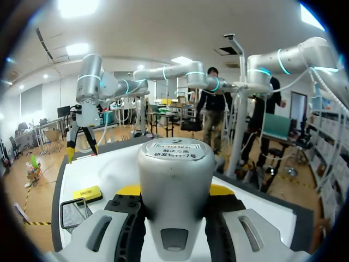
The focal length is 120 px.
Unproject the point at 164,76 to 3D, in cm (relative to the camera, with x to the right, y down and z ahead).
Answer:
(-9.1, -39.4, 70.6)

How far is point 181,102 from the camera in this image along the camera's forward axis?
4.379 m

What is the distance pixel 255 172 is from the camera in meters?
0.932

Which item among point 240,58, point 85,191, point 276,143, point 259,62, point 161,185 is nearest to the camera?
point 161,185

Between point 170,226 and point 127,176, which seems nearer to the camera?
point 170,226

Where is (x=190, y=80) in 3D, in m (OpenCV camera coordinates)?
(0.083, -0.344, 0.668)

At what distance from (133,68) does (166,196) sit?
543.0 centimetres

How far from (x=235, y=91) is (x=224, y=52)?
285.1cm

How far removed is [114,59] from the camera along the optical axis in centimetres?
288.8

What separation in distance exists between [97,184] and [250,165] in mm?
1999

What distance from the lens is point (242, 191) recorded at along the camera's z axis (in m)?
0.329

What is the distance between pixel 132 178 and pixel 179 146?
40.9 cm

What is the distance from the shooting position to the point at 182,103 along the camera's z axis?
430.9 centimetres

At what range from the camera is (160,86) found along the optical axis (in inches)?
192.89

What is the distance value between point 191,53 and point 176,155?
402.9cm

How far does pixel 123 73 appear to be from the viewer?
13.904ft

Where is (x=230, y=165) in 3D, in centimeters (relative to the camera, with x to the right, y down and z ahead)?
(55.6, 31.4, 109.5)

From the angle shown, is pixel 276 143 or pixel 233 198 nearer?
pixel 233 198

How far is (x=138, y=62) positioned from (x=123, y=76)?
1207 mm

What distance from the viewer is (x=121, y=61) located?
10.470 feet

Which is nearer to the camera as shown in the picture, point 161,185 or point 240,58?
point 161,185

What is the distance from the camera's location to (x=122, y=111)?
14.070ft

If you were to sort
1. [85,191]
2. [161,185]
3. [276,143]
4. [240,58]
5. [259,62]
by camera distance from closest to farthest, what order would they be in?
[161,185]
[85,191]
[259,62]
[240,58]
[276,143]
